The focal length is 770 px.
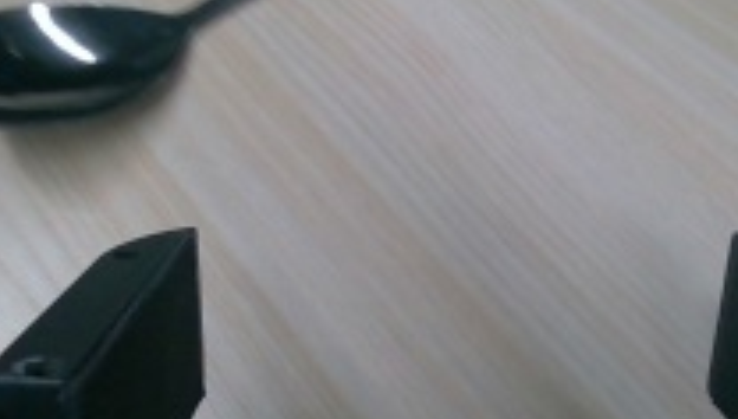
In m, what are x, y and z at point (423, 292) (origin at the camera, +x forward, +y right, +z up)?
(0.134, 0.010, -0.015)

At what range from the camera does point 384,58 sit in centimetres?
15.7

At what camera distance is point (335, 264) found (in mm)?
138

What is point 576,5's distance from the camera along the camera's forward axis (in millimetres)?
160

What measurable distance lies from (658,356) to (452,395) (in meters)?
0.035

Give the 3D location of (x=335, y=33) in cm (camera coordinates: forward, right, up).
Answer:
(16.1, -0.7, 3.6)

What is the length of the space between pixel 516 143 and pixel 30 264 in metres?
0.093

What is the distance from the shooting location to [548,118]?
148 mm

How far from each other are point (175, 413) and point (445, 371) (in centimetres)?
5.4

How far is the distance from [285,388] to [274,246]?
2.6 centimetres

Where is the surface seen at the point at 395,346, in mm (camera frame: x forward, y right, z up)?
(130, 5, -23)

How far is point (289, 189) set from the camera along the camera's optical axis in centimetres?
14.5

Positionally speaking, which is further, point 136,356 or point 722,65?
point 722,65

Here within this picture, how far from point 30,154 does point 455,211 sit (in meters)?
0.084

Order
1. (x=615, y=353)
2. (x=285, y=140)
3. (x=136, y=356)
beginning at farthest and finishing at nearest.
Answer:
(x=285, y=140) > (x=615, y=353) > (x=136, y=356)

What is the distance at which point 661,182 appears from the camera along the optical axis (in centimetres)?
14.0

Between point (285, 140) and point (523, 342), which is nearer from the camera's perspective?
point (523, 342)

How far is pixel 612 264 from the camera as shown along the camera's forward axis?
0.439 feet

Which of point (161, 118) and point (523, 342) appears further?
point (161, 118)

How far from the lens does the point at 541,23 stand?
0.158m

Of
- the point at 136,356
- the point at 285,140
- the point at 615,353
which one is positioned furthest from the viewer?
the point at 285,140

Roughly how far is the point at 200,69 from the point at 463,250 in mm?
66

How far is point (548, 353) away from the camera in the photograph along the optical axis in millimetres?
128
